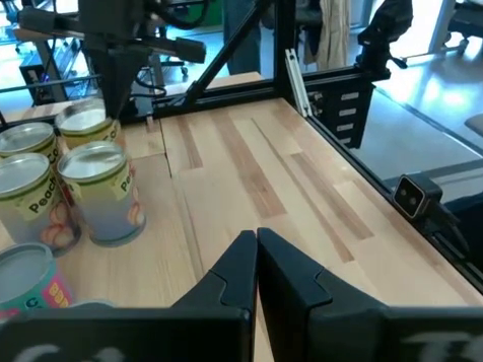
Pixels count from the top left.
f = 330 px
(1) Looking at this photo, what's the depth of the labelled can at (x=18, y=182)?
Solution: 31.5 centimetres
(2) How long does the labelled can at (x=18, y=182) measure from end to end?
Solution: 10.0 centimetres
